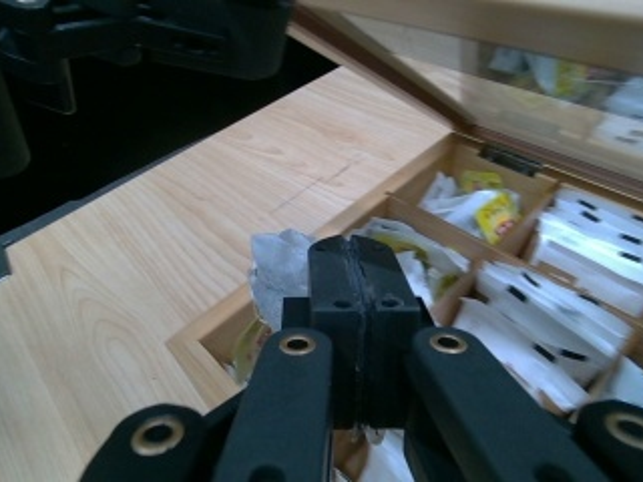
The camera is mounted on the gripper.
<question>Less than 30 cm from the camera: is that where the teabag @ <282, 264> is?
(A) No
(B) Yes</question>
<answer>B</answer>
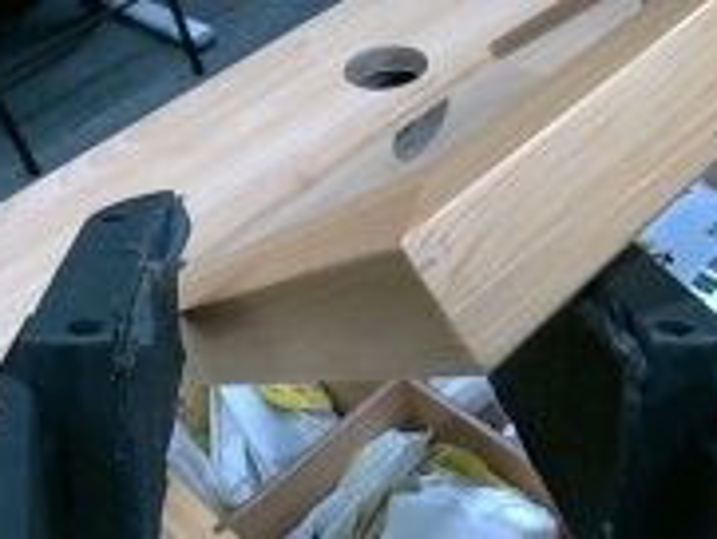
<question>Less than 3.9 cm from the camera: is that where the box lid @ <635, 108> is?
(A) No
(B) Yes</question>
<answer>A</answer>
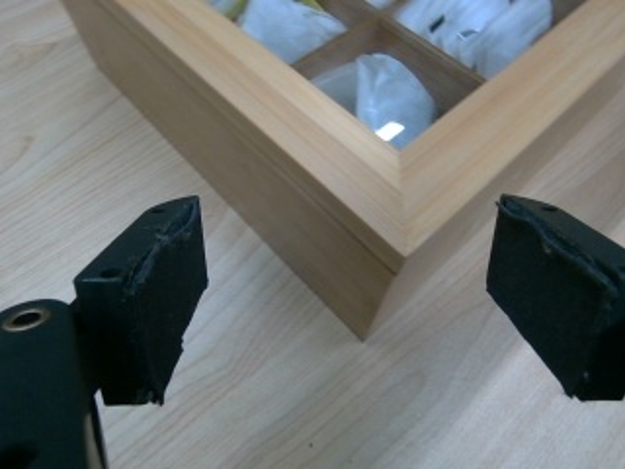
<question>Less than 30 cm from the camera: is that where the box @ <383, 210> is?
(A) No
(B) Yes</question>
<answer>B</answer>
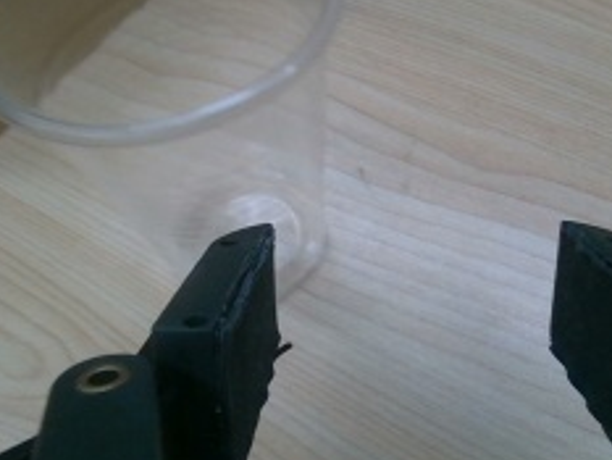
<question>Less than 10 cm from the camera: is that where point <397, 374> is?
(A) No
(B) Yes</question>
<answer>A</answer>
